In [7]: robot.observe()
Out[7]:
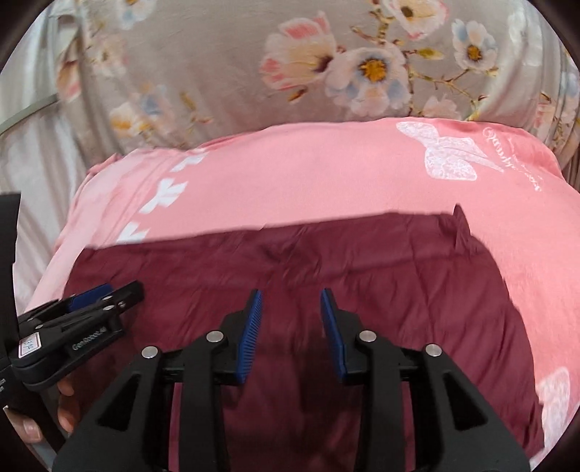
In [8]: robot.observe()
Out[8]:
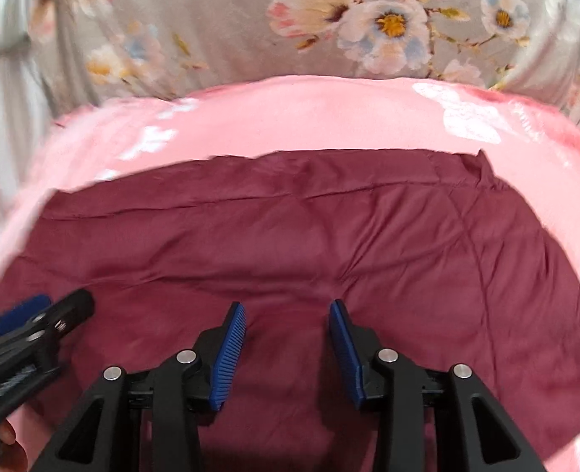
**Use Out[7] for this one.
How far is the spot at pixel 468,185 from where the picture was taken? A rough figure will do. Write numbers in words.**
Two hundred sixty-three millimetres.

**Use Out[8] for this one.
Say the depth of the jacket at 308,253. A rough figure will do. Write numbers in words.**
One hundred forty-one millimetres.

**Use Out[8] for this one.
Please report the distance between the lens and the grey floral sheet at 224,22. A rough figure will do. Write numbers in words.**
Three hundred eighty-nine millimetres.

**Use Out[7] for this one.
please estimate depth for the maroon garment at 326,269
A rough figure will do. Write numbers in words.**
One hundred sixty-three millimetres.

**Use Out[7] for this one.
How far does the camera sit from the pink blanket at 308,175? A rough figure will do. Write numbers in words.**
Three hundred fifty-five millimetres.

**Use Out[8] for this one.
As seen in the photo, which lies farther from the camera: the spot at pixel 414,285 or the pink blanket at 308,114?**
The pink blanket at 308,114.

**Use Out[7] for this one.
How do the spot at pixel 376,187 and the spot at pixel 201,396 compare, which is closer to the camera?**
The spot at pixel 201,396.

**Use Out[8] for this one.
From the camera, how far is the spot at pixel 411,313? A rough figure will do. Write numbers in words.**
One hundred fourteen millimetres.

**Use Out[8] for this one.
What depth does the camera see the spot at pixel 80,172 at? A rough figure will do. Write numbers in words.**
Three hundred sixty-four millimetres.

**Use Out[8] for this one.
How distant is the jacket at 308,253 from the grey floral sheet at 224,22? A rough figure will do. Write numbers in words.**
Five hundred thirty-nine millimetres.

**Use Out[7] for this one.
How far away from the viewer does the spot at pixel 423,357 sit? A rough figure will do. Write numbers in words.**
Fifty-nine millimetres.

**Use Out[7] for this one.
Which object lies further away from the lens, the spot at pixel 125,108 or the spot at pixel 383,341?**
The spot at pixel 125,108.

